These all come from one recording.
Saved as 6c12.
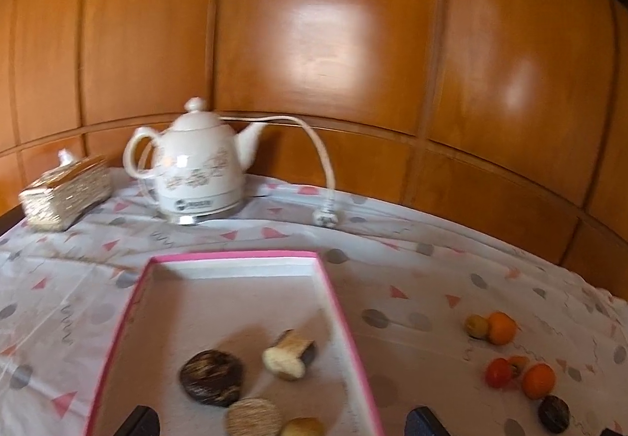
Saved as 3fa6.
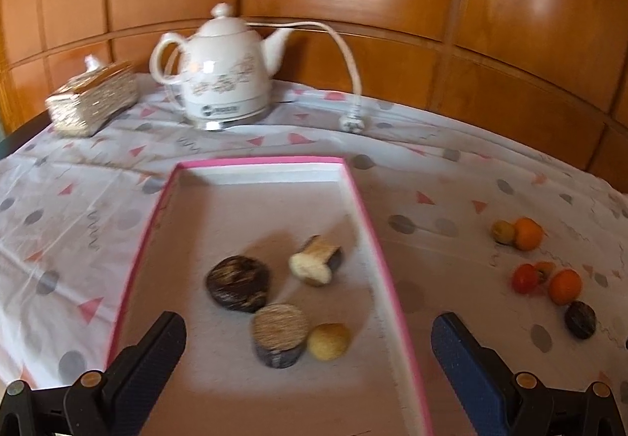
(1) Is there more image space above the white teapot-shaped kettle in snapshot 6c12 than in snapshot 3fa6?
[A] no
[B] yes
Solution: [B] yes
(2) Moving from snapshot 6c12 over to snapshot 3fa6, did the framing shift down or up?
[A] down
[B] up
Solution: [A] down
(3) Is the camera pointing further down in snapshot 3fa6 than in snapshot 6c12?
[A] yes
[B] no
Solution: [A] yes
